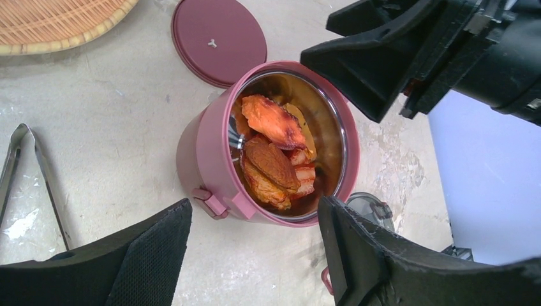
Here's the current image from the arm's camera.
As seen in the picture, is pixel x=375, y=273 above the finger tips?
No
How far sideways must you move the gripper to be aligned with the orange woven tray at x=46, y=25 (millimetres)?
Left 219 millimetres
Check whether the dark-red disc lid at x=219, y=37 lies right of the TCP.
No
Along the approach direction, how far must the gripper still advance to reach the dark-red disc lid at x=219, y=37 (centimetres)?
29.3 centimetres
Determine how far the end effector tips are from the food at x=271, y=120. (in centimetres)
13.0 centimetres
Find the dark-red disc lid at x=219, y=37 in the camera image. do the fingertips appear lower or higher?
Lower
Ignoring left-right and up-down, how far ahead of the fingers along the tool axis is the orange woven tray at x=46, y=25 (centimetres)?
19.5 centimetres
